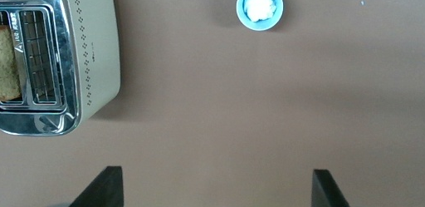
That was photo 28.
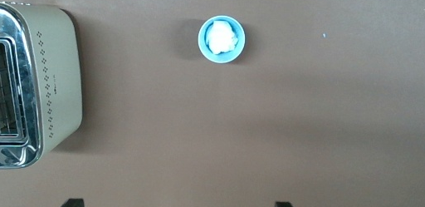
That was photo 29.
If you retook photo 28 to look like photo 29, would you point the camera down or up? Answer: up
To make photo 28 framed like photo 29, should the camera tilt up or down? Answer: up
